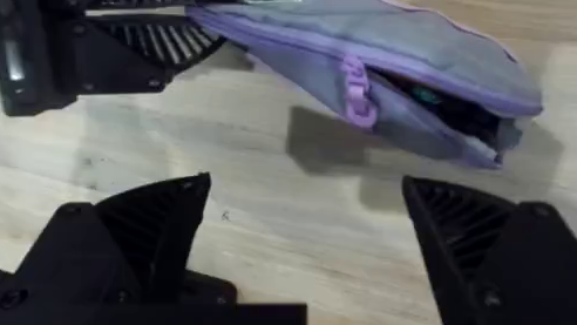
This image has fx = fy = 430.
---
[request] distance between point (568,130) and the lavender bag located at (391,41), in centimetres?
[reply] 15.4 cm
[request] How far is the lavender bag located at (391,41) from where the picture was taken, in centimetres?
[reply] 21.1 cm
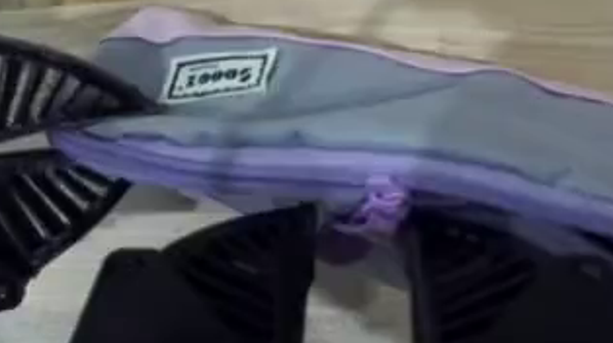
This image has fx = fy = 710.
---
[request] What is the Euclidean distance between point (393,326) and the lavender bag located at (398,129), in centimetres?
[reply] 12.4 cm
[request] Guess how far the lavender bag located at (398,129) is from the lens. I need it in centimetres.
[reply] 20.3 cm
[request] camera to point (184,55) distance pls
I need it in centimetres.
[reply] 24.3 cm
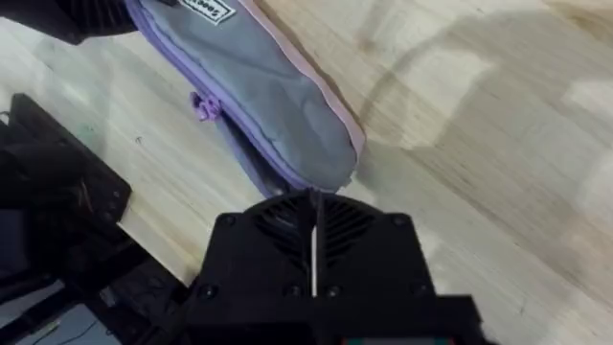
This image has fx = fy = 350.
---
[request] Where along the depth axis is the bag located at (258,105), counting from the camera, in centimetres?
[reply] 22.7 cm
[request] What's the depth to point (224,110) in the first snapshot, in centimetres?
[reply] 36.0 cm
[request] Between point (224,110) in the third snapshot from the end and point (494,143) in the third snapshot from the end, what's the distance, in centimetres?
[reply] 21.1 cm
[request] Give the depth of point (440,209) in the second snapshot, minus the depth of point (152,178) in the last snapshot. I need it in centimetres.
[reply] -21.6 cm
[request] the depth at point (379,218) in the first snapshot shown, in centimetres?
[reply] 34.0 cm
